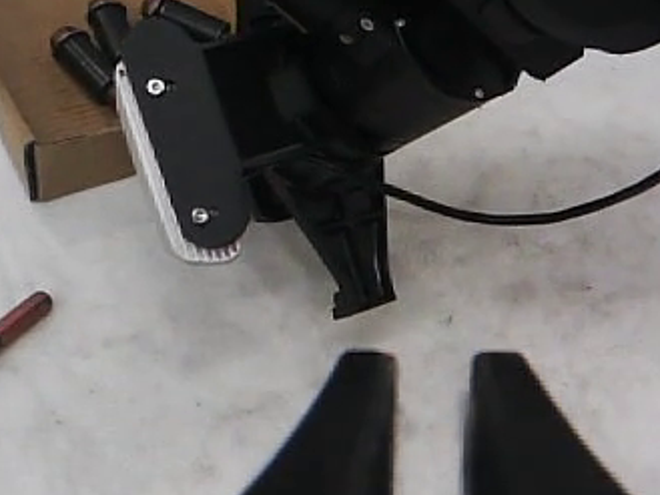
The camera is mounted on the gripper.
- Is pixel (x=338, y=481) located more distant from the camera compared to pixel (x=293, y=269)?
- no
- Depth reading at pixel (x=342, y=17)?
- The distance from the camera to pixel (x=342, y=17) comes out to 30.5 cm.
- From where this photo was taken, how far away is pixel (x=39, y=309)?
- Seen from the camera, pixel (x=39, y=309) lies at a depth of 42.1 cm.
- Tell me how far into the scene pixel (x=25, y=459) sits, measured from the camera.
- The camera is separated from pixel (x=25, y=459) by 39.0 cm.
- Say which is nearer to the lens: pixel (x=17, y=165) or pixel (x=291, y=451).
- Of pixel (x=17, y=165) and pixel (x=291, y=451), the camera is closer to pixel (x=291, y=451).
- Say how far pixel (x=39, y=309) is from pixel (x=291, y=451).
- The 3D distance between pixel (x=39, y=309) and pixel (x=291, y=451) comes to 34.7 cm.
